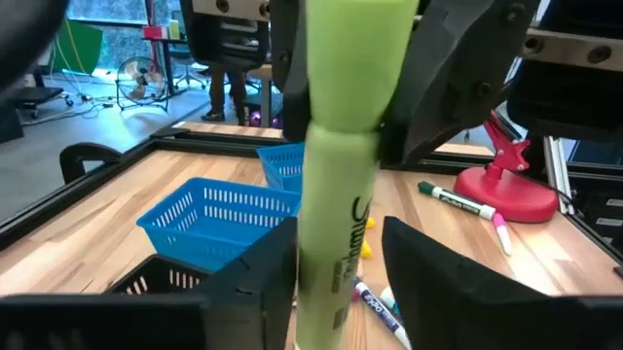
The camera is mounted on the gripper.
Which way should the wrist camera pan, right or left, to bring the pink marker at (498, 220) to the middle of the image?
right
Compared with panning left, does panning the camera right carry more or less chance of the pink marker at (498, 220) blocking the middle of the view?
more
